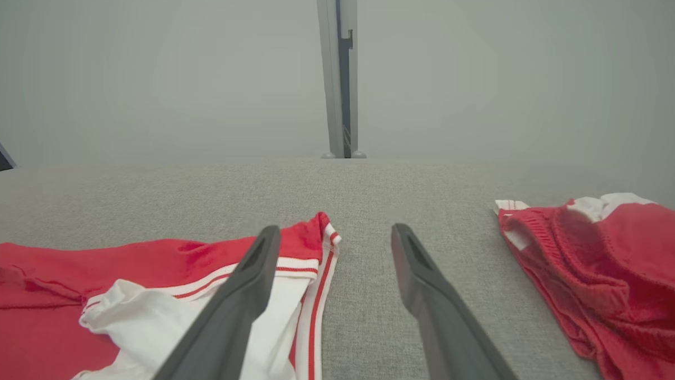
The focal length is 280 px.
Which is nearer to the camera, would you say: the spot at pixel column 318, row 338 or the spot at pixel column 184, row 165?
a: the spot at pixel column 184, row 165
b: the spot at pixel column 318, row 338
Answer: b: the spot at pixel column 318, row 338
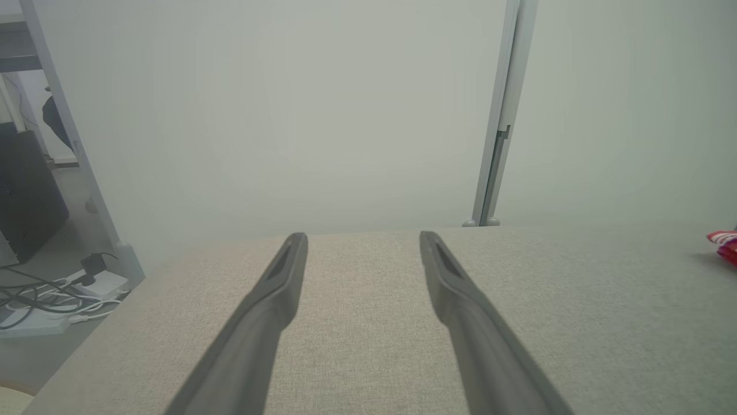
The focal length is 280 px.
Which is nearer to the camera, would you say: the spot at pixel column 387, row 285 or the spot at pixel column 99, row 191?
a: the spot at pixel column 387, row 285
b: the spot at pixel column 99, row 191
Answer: a: the spot at pixel column 387, row 285
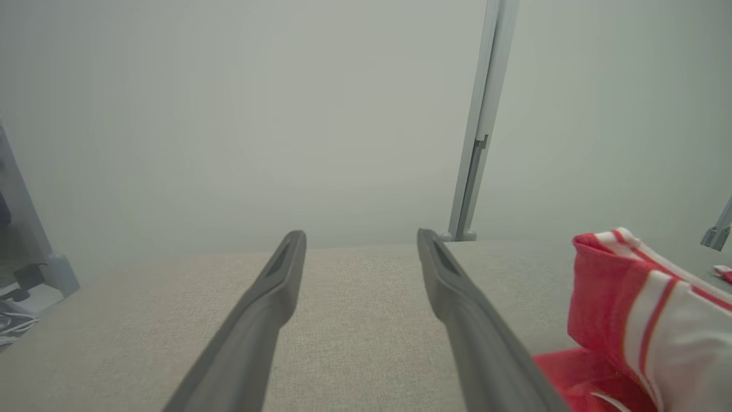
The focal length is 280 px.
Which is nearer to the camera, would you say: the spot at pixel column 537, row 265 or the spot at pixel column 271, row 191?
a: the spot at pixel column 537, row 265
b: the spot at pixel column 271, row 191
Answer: a: the spot at pixel column 537, row 265
